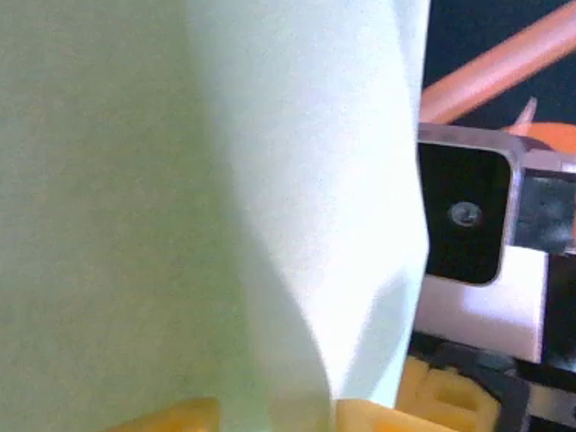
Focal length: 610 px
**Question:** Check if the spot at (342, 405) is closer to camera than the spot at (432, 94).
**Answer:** yep

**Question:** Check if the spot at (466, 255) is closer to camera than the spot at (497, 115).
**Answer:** yep

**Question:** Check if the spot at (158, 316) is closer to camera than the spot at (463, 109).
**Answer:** yep

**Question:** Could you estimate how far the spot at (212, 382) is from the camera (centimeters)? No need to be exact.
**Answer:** 10 centimetres

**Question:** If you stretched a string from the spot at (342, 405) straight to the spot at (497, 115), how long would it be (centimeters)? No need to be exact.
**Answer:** 60 centimetres

